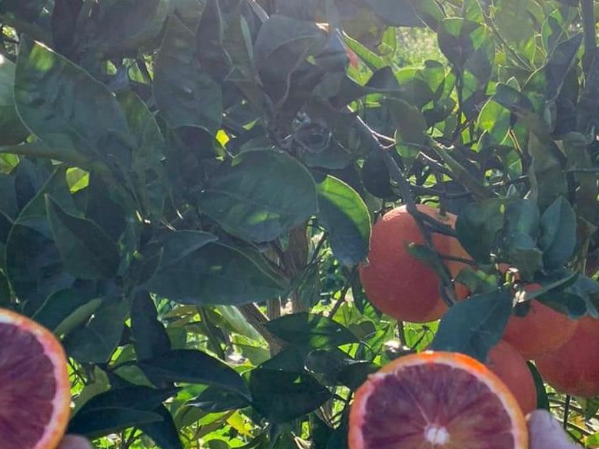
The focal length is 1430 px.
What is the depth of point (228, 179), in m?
0.884
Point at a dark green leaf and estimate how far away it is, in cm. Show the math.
Location: (260, 196)
Edge pixels: (200, 204), (314, 188)
Span in the image = sqrt((314 - 200)^2 + (204 - 188)^2) = 115 px
Actual span: about 7.1 cm
Depth = focal length * actual span / span in the image = 1430 * 7.1 / 115 = 88.3 cm
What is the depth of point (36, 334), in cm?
85.9
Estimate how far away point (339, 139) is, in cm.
98.1
